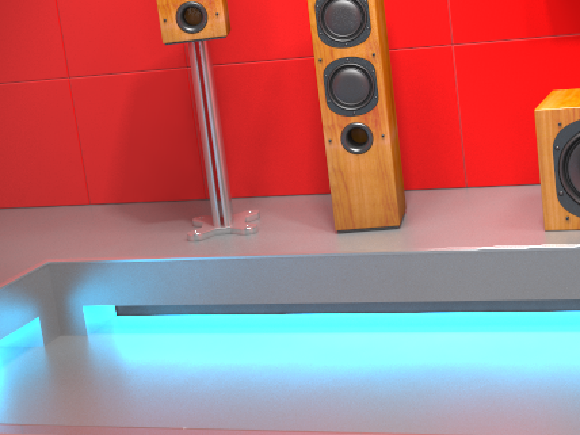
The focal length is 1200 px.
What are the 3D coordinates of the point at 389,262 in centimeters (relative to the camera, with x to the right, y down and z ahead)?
(29, 13, 348)

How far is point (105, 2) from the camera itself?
4.47 m

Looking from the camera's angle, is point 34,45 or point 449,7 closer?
point 449,7

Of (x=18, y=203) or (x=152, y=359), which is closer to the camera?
(x=152, y=359)

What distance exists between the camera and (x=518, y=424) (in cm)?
280

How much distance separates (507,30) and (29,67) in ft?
6.10

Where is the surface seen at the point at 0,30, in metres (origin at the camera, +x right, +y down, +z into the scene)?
(-1.11, -0.72, 4.66)

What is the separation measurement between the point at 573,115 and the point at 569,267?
0.43 meters

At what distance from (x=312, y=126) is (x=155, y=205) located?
2.28 feet

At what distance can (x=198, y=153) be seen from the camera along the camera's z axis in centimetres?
450

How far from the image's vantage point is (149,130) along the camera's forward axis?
4.54m

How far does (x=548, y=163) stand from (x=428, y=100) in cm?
80

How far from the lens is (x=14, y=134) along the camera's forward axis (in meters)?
4.76

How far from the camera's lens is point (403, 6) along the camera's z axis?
4.08m

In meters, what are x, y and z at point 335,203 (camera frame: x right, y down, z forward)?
(0.14, -0.04, 3.74)

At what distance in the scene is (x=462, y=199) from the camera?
4.00 m

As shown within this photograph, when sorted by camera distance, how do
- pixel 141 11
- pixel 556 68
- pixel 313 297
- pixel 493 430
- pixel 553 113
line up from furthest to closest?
pixel 141 11
pixel 556 68
pixel 313 297
pixel 553 113
pixel 493 430

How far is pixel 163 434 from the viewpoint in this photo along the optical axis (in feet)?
4.05

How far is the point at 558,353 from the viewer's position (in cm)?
321

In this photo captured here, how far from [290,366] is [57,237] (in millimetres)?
1218

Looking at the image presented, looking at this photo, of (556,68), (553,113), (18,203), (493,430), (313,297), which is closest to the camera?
(493,430)

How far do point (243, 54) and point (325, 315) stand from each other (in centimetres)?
108

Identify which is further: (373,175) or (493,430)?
(373,175)
